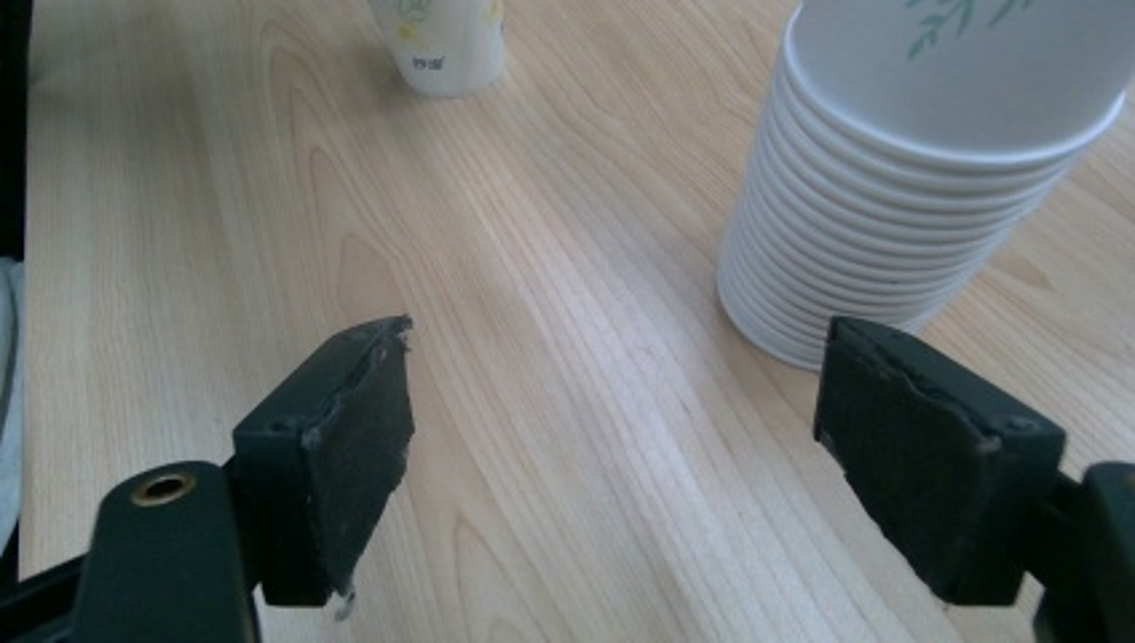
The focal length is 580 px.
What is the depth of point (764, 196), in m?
0.162
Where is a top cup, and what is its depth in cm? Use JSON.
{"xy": [975, 76], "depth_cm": 10.5}
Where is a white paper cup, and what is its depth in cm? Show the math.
Position in the image: (443, 33)
Opposite edges: (392, 48), (504, 48)
Apparent size = 504 - 392 = 112 px
True size ≈ 5.2 cm
Depth = focal length × true size / apparent size = 580 × 5.2 / 112 = 26.9 cm
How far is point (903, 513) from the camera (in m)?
0.077
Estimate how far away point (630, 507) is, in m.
0.177
